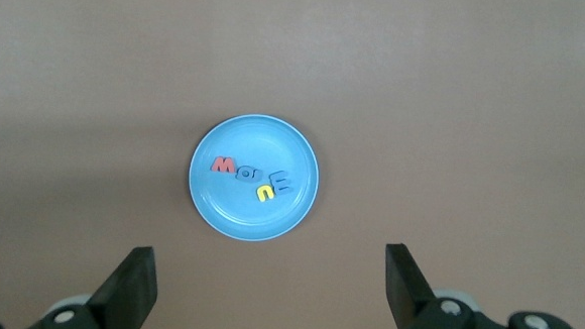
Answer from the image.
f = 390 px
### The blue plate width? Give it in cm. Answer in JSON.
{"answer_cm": 19.6}

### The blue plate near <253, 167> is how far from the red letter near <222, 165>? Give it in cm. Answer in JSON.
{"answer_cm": 4.8}

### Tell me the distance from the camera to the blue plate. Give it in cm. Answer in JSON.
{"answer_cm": 61.2}

